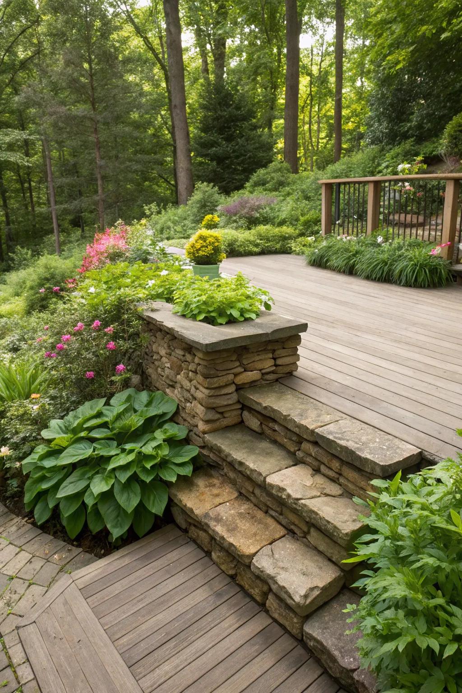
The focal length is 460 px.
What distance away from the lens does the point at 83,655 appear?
6.37 feet

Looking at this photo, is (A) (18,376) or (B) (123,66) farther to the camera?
(B) (123,66)

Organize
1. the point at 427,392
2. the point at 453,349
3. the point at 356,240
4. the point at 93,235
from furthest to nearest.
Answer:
1. the point at 93,235
2. the point at 356,240
3. the point at 453,349
4. the point at 427,392

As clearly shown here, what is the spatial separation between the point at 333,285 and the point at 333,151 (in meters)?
16.8

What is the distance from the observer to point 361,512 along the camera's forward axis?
1.96 meters

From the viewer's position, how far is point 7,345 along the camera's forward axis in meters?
5.56

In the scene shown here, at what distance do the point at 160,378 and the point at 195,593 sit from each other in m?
1.61

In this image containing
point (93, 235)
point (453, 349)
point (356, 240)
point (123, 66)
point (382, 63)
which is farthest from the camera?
point (93, 235)

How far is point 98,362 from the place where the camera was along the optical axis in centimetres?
356

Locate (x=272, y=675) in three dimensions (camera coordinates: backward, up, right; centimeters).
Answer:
(-177, -125, 16)

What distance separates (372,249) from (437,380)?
10.8ft

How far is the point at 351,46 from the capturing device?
2136cm

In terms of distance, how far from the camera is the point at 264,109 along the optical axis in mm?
18141

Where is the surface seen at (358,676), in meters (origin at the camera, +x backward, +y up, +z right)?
(-1.58, -1.12, 0.43)

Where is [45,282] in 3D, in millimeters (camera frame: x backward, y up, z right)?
(-7801, 1072, -3110)

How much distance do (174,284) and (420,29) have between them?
333 inches

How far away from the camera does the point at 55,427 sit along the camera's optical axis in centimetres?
301

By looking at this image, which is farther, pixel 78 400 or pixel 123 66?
pixel 123 66

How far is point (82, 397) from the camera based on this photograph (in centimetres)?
354

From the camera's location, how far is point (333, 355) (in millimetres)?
3162

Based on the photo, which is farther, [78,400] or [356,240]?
[356,240]

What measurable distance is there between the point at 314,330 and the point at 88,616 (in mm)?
2460

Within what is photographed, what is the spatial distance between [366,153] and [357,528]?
431 inches
